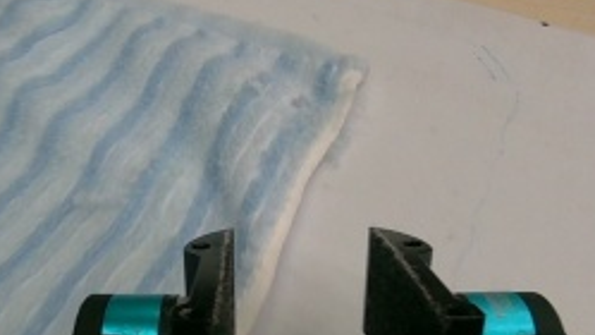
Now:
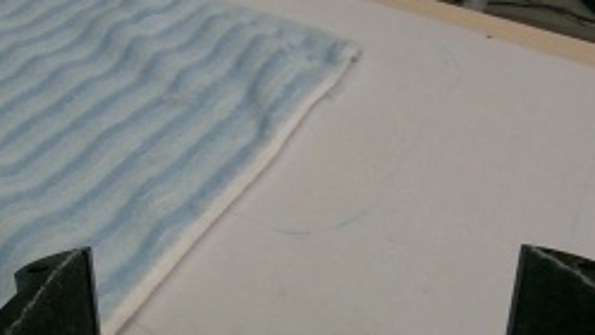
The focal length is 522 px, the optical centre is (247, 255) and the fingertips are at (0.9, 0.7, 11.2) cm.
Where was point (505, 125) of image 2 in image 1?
out of view
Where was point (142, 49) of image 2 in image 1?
[34, 104]
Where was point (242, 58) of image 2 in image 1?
[190, 103]
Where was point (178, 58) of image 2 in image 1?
[91, 116]
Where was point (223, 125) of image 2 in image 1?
[178, 242]
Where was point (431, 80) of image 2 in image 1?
[477, 112]
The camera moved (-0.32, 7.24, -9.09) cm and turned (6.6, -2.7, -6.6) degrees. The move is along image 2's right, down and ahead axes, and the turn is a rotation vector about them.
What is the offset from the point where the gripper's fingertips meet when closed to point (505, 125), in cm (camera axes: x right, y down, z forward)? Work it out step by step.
Same point in image 1: out of view, so can't triangulate
Depth ~ 24.3 cm
Right of the camera = (x - centre x) * depth / focal length = (505 - 247) * 24.3 / 522 = 12.0 cm
Down from the camera = (y - centre y) * depth / focal length = (125 - 255) * 24.3 / 522 = -6.1 cm
Offset = (right, down, depth) - fingertips = (12.0, -6.1, 24.3) - (0.9, 0.7, 11.2) = (11.1, -6.8, 13.1) cm
Between the fingers? no
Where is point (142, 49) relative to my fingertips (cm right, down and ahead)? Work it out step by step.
Same point in image 1: (34, 104)
Lens distortion: small
Without the rotation = (34, 104) rotated by (-6.6, 2.7, 6.6) degrees = (82, 148)
Parallax in y = 148 - 49 = 99 px
Pixels from centre = 148 - 255 = -107 px
Depth = (focal length * move down - pixels from centre * move ahead) / parallax = (522 * 7.24 - (-107) * (-9.09)) / 99 = (3779.28 - 972.63) / 99 = 2806.65 / 99 = 28.4 cm
Right of the camera = (x - centre x) * depth / focal length = (142 - 247) * 28.4 / 522 = -5.7 cm
Down from the camera = (y - centre y) * depth / focal length = (49 - 255) * 28.4 / 522 = -11.2 cm
Offset = (right, down, depth) - fingertips = (-5.7, -11.2, 28.4) - (0.9, 0.7, 11.2) = (-6.6, -11.9, 17.2) cm
Between the fingers? no
